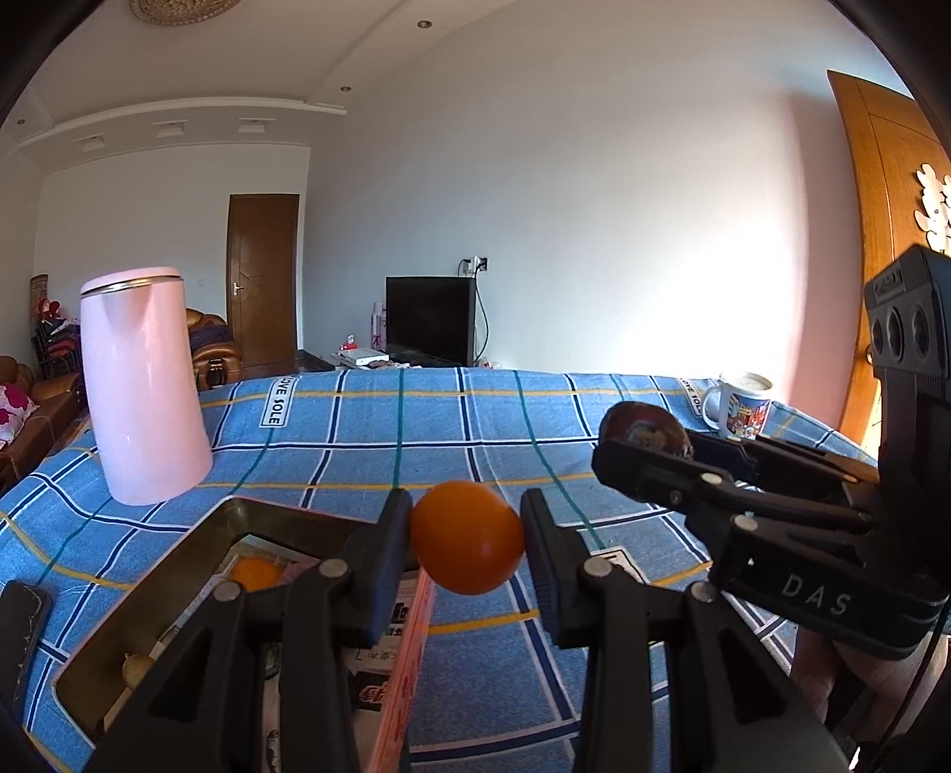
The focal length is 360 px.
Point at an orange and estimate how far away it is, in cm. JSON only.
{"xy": [467, 535], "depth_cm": 10.2}
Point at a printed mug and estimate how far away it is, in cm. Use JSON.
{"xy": [741, 411], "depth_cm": 41.2}
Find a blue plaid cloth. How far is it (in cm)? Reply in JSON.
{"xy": [497, 696], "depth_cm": 13.7}
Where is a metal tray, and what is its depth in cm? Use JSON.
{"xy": [312, 535], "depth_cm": 21.0}
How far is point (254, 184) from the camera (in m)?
3.095
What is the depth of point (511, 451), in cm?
40.3
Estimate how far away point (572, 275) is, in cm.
141.3
